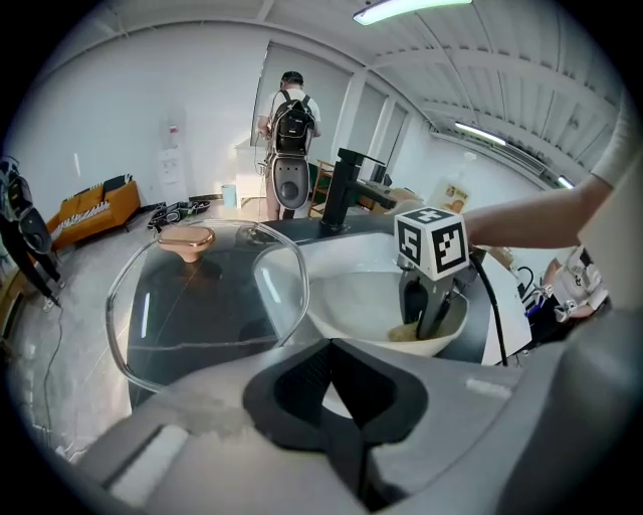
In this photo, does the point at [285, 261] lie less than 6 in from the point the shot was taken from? no
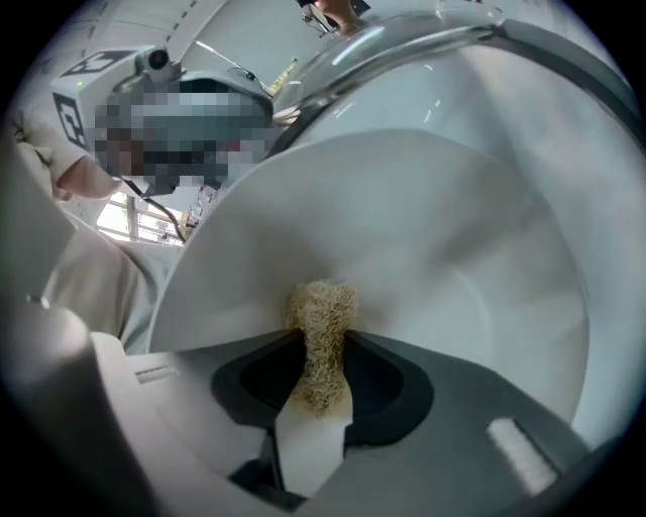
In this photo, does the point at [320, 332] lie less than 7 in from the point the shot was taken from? yes
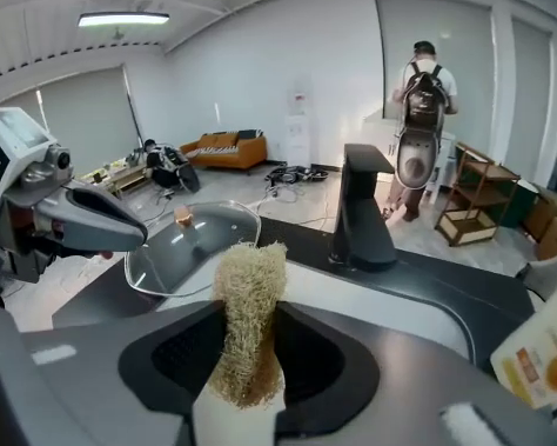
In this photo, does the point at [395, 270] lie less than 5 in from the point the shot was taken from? no
